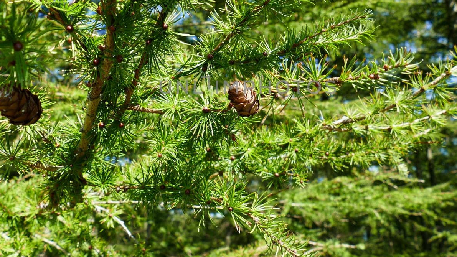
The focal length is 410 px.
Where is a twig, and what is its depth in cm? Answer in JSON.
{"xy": [117, 220], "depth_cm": 39.9}
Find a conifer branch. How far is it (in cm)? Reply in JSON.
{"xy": [164, 11], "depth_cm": 24.9}
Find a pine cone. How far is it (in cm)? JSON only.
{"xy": [17, 104], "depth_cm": 22.2}
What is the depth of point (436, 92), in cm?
32.5
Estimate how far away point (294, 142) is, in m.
0.354
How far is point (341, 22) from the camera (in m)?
0.303
